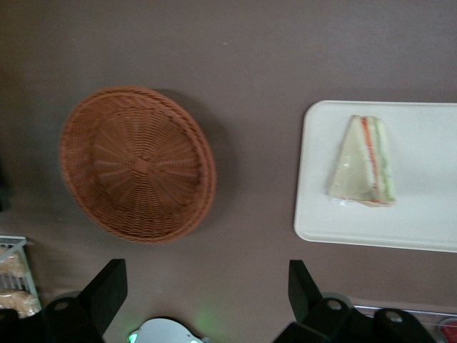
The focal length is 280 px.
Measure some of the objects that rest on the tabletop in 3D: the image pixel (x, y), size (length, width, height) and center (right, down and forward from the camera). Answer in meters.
1. brown wicker basket: [136, 161], [0.282, 0.281, 0.059], [-0.161, -0.008, 0.513] m

